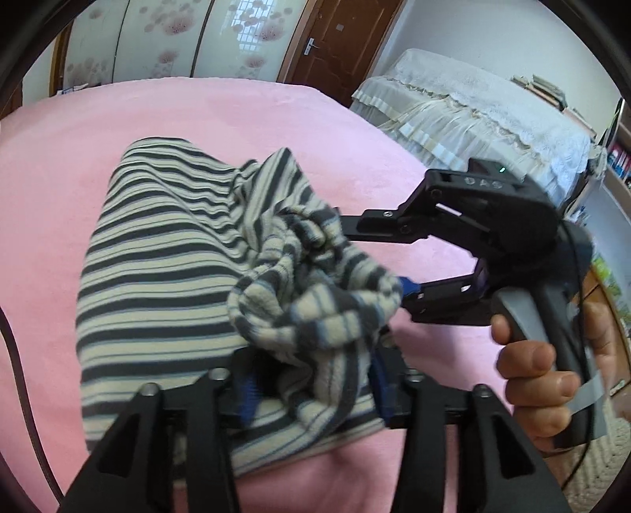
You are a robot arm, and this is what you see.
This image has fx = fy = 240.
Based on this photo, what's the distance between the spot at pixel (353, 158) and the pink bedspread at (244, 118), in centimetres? The distance is about 28.0cm.
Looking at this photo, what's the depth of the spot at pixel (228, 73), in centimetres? It's roughly 136.8cm from the lens.
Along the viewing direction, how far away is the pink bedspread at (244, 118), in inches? Around 19.2in.
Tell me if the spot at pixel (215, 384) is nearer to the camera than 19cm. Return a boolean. True
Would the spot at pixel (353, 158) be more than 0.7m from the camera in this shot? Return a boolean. False
